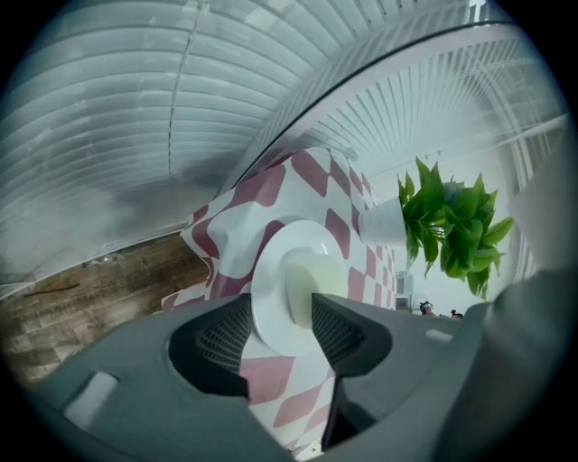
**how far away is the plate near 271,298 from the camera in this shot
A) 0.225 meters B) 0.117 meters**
B) 0.117 meters

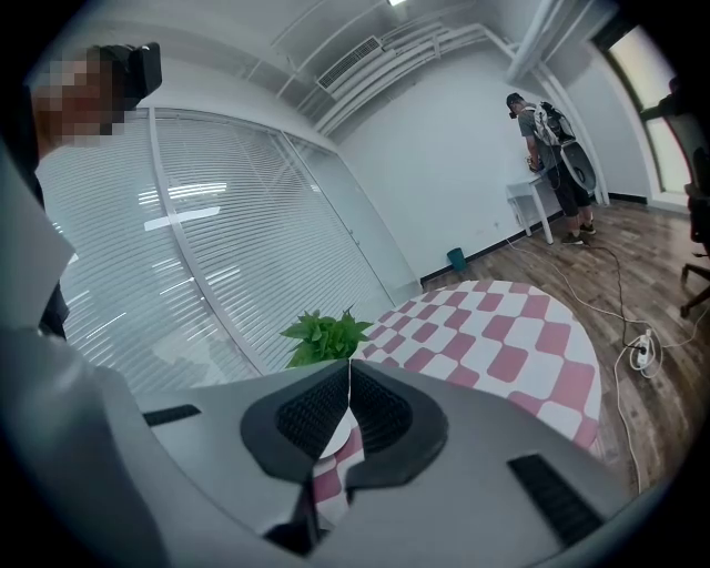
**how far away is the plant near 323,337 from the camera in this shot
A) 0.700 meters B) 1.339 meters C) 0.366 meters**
C) 0.366 meters

